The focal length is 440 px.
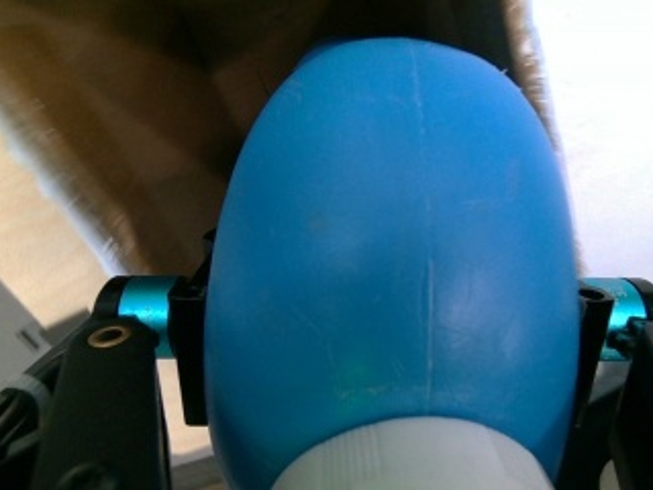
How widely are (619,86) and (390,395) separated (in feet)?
0.865

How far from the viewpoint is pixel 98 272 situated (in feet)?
0.940

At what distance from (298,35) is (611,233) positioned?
0.231 m

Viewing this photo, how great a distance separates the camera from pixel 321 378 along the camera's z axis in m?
0.064

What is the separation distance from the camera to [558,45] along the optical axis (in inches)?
9.23

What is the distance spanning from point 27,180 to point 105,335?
0.236 meters

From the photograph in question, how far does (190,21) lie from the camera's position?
0.225 metres

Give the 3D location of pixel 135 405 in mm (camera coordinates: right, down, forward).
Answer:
(-26, 21, 59)

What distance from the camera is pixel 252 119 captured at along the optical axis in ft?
0.806

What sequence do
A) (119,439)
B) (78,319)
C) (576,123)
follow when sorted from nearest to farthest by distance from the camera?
(119,439) → (576,123) → (78,319)

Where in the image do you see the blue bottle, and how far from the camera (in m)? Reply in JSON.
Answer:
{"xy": [392, 254], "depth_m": 0.066}

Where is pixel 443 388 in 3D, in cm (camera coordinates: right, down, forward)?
(1.7, 2.0, 6.2)

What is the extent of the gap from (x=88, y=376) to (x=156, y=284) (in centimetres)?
2.7

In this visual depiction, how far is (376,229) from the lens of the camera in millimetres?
67

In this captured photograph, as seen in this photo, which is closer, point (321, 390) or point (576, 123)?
point (321, 390)

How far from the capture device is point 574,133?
25.5 centimetres

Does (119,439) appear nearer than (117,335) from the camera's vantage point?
Yes

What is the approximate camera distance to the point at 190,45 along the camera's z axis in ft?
0.732
